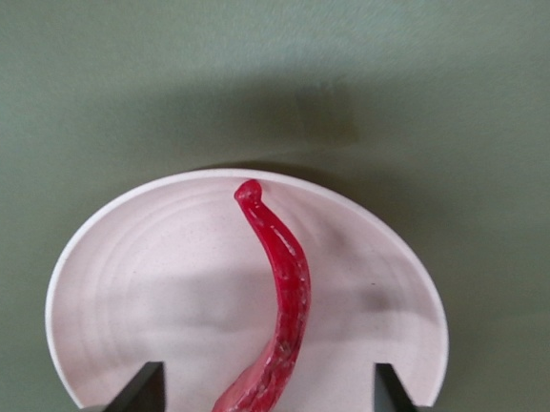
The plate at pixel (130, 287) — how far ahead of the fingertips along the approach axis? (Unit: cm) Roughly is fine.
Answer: 3
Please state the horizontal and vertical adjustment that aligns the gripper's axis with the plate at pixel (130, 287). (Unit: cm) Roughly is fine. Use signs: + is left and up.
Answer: (+7, +3)
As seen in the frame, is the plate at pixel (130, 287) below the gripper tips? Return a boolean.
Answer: False
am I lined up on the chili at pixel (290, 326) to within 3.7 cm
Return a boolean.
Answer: True
